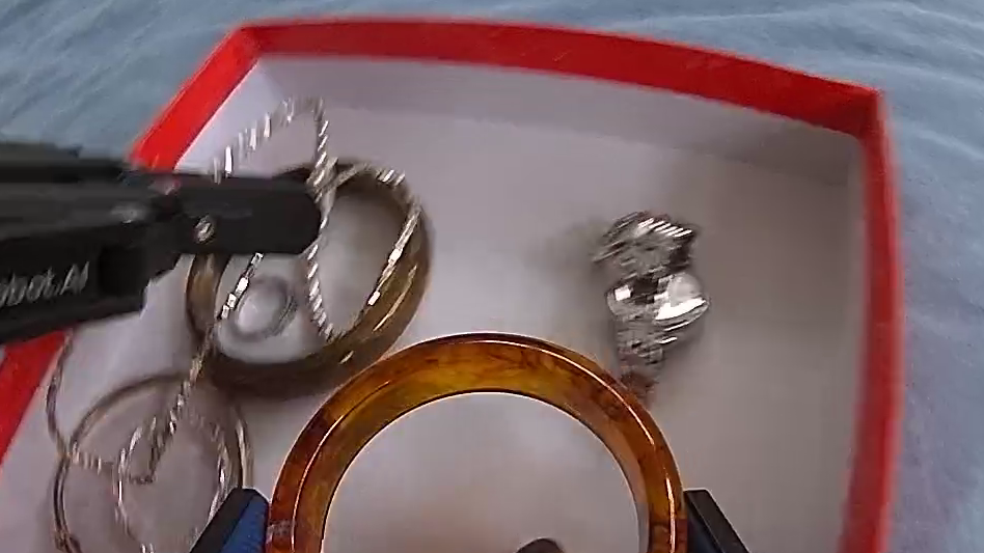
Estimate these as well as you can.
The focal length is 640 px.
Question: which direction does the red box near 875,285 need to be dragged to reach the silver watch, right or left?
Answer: Left.

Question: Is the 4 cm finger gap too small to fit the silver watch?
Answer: No.

